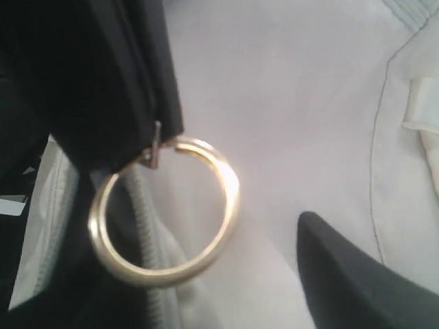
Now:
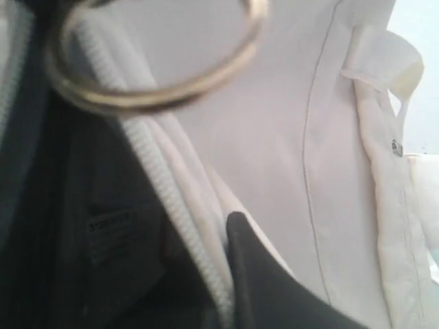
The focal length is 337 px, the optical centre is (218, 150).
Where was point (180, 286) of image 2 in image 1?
on the gripper
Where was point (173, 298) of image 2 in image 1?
on the gripper
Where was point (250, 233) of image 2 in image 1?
on the gripper
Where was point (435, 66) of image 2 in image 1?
out of view
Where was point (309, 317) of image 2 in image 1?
on the gripper
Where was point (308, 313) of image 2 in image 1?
on the gripper
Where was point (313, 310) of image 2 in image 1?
on the gripper
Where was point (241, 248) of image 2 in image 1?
on the gripper
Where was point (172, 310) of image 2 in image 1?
on the gripper
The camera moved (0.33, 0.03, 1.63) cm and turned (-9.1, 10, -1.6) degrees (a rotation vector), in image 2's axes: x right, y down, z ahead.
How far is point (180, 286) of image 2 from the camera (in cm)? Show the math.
Match in image 1: it moves with the camera, so can't triangulate
Depth ≈ 7.5 cm
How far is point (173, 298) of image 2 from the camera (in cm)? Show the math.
Match in image 1: it moves with the camera, so can't triangulate
Depth ≈ 7.0 cm
